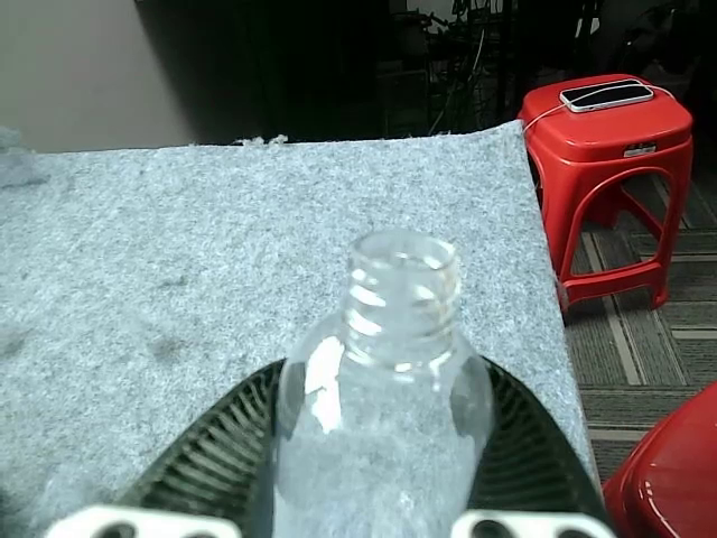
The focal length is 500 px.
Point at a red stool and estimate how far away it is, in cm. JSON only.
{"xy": [611, 124], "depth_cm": 97.3}
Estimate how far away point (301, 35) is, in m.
1.296
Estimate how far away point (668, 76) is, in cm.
152.1
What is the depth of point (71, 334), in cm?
27.6
